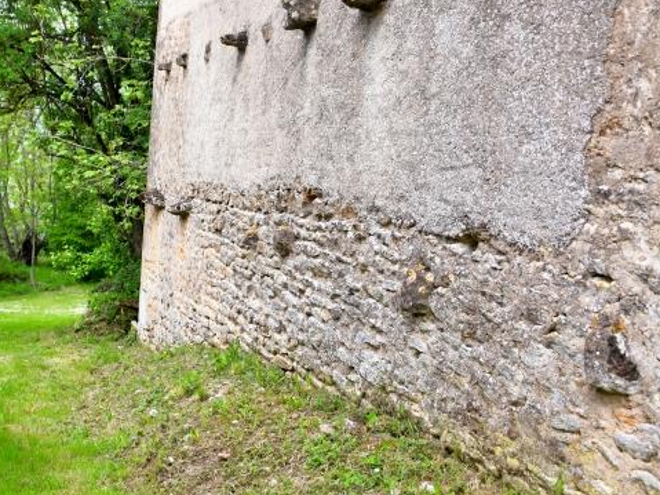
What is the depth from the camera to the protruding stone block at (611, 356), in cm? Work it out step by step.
Opposite edges: (599, 317), (629, 395)
True size parallel to the image plane ≈ 33.5 cm
Apparent size = √((629 − 599)² + (395 − 317)²) = 84 px
Focal length ≈ 750 px
Distance = focal length × true size / apparent size = 750 × 33.5 / 84 = 299.1 cm
